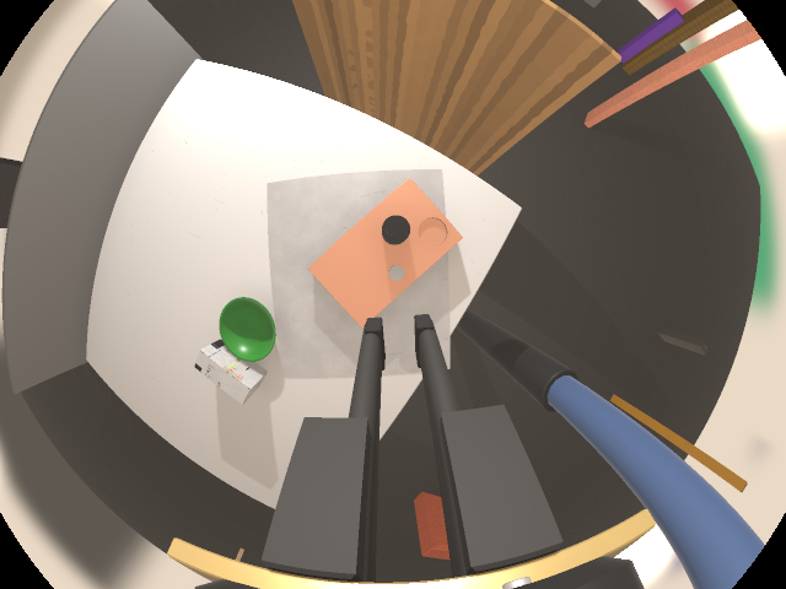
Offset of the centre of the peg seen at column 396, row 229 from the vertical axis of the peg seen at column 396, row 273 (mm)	56
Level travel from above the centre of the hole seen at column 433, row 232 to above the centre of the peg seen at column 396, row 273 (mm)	76
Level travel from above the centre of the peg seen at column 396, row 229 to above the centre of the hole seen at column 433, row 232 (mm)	53
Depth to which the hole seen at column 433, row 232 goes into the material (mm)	5
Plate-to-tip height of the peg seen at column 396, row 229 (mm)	37
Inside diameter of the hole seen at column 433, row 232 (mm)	41
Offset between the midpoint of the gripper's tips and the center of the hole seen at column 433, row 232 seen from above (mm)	100
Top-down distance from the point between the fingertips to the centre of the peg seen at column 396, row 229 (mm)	79
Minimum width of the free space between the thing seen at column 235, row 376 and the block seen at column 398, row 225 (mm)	180
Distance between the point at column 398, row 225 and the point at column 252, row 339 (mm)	294
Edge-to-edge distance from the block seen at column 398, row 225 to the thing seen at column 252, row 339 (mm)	88
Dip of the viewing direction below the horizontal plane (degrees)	83
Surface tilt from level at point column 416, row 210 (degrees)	0
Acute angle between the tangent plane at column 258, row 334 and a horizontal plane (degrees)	2
